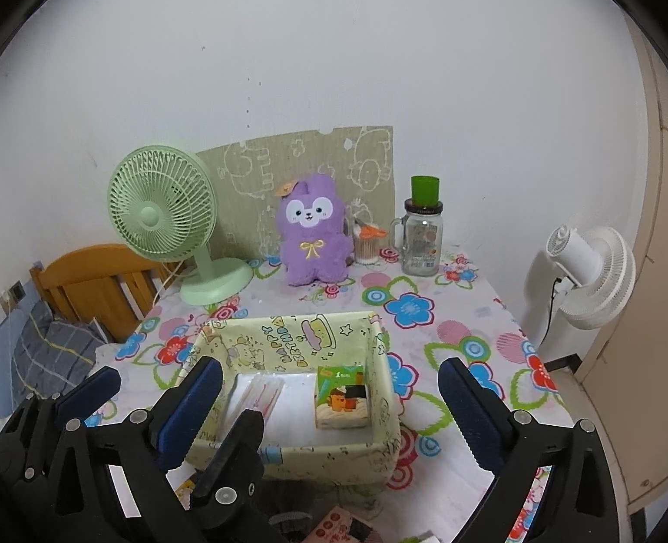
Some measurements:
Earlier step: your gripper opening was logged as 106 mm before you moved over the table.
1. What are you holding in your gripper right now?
You are not holding anything; the gripper's jaws are open and empty.
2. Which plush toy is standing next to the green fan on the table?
The purple plush toy
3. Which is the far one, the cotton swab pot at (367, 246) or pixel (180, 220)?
The cotton swab pot at (367, 246) is further away.
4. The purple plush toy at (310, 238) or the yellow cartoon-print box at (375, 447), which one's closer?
The yellow cartoon-print box.
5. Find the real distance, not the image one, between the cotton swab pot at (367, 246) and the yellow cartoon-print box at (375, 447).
That's roughly 0.427 m.
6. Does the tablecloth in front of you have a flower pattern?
Yes, the tablecloth is covered in colourful flowers.
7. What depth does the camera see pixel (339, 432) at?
About 0.245 m from the camera.
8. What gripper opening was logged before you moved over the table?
The logged gripper opening was 106 mm.
